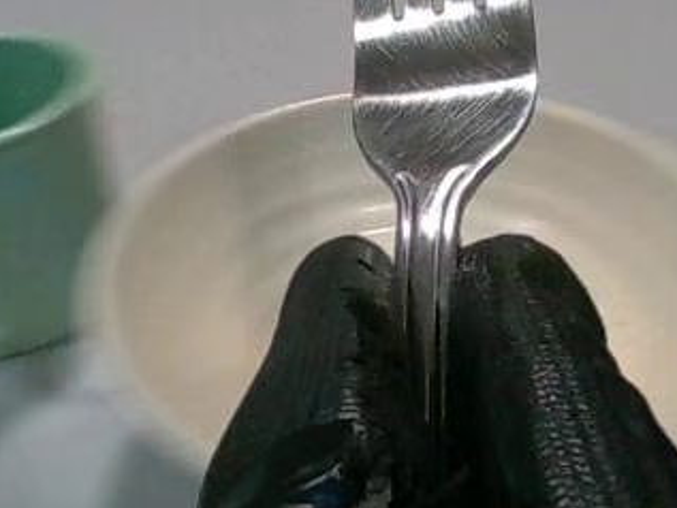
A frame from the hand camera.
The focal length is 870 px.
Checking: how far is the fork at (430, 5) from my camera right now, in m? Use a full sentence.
From the viewpoint of this photo, the fork at (430, 5) is 0.119 m away.

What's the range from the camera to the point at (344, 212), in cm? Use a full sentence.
Measured from the camera, the point at (344, 212) is 27.5 cm away.

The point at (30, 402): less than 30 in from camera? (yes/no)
yes

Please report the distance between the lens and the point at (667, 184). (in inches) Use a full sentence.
The point at (667, 184) has a depth from the camera of 9.7 in.

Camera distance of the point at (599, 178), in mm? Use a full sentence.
In this image, the depth of the point at (599, 178) is roughly 261 mm.

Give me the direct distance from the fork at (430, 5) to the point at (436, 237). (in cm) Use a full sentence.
Going straight from the fork at (430, 5) to the point at (436, 237) covers 3.8 cm.

